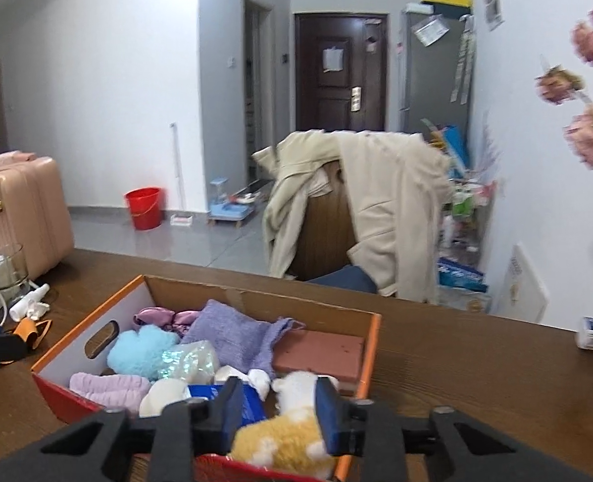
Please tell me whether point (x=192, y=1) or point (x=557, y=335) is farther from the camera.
point (x=192, y=1)
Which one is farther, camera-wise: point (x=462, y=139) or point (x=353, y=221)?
point (x=462, y=139)
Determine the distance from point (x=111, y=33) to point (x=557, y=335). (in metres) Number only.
3.45
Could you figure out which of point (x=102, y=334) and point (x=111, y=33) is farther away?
point (x=111, y=33)
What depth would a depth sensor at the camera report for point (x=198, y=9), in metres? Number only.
2.32
